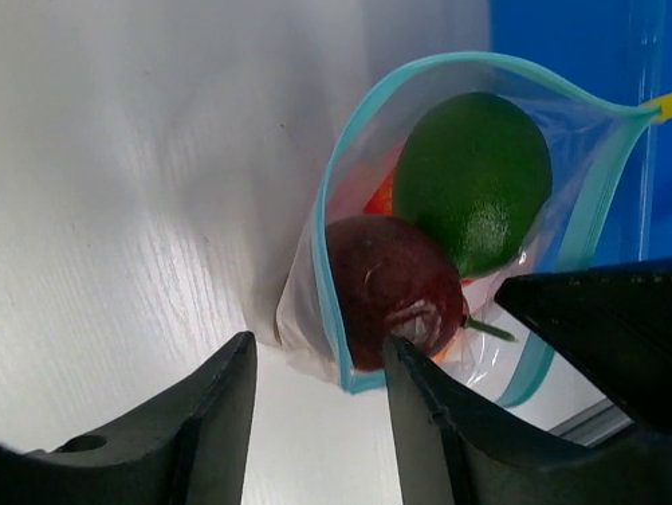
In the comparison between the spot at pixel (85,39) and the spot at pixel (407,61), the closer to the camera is the spot at pixel (85,39).
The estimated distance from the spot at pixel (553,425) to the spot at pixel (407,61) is 35.8 centimetres.
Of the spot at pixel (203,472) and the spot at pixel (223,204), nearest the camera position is the spot at pixel (203,472).
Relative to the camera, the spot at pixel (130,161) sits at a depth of 26.2 centimetres.
